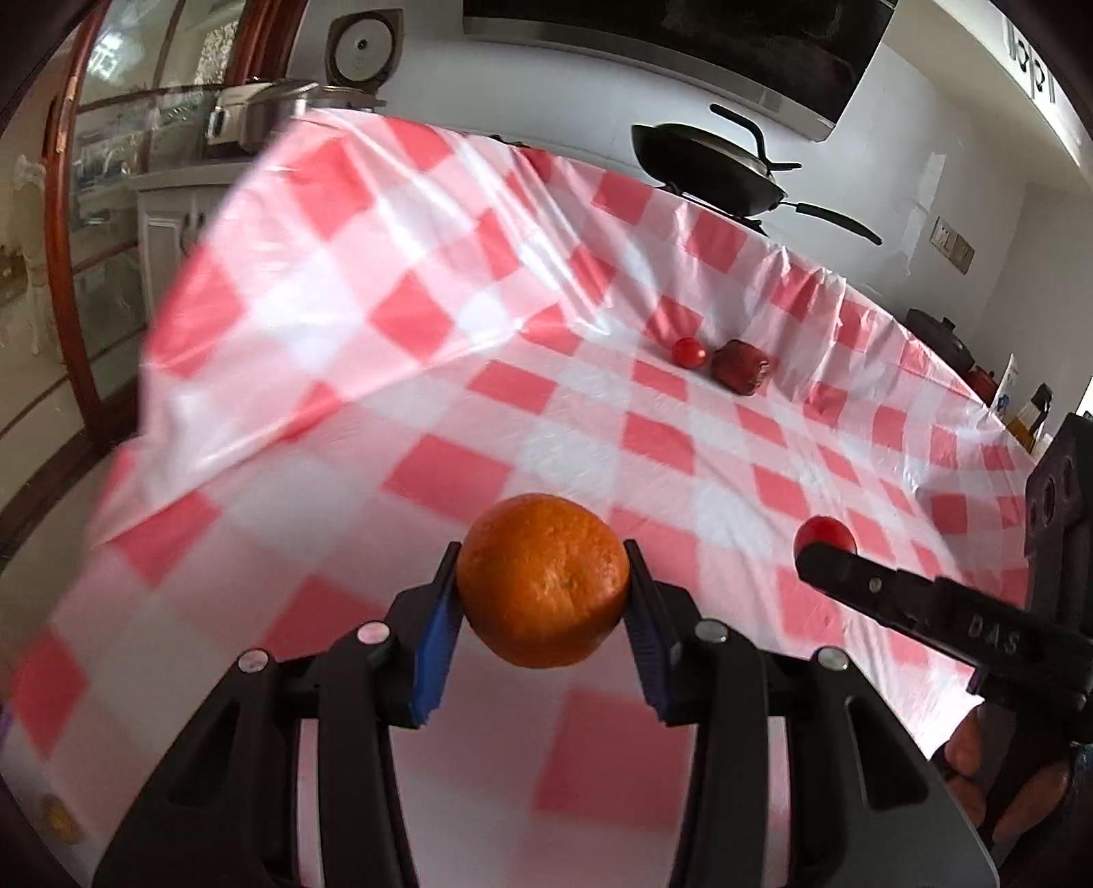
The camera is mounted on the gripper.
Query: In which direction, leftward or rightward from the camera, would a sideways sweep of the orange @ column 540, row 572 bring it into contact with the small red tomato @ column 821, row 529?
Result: Rightward
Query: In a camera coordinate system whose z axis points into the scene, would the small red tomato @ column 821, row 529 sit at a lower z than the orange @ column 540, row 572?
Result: No
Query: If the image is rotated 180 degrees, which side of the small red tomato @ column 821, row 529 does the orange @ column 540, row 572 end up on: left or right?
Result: Right
